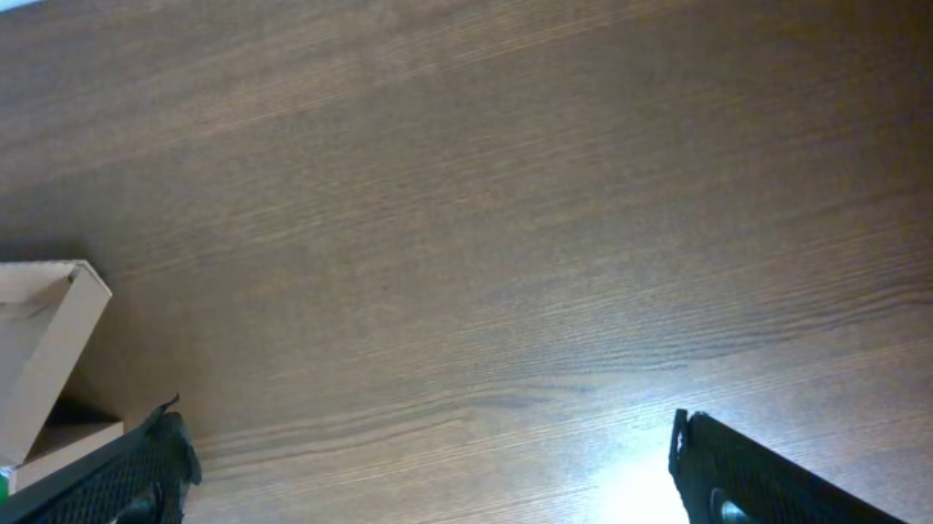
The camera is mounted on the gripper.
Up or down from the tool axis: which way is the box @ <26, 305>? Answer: down
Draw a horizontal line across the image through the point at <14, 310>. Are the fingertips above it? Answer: no
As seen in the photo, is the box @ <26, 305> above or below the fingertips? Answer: above
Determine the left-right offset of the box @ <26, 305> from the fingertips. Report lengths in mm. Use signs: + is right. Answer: -332
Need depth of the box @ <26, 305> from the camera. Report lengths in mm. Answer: 398
